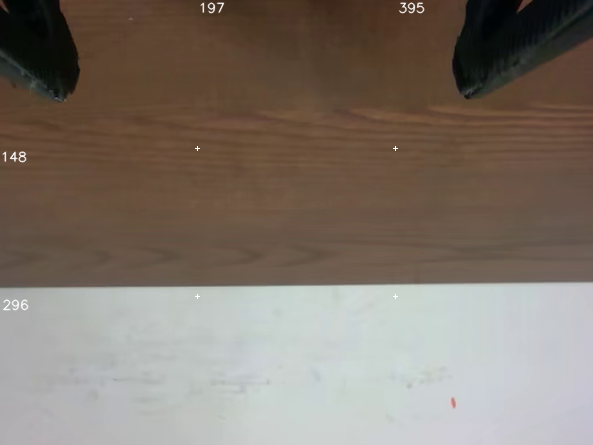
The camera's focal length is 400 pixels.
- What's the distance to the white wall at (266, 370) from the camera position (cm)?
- It's roughly 53.6 centimeters from the lens.
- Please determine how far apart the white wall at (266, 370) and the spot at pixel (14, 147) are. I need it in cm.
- 39.3 centimeters or so.
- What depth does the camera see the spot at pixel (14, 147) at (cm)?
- The spot at pixel (14, 147) sits about 33.8 centimeters away.
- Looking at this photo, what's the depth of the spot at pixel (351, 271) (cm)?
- Depth: 56.9 centimeters.
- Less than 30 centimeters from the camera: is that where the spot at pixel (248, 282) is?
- Nope
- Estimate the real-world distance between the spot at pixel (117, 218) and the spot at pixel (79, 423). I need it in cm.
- Just about 28.3 centimeters.
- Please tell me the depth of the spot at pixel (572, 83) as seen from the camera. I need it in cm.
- Estimated at 30.8 centimeters.
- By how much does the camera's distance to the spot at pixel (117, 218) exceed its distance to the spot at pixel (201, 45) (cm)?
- Looks like 17.5 centimeters.
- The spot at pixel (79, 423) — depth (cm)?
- Close to 49.6 centimeters.
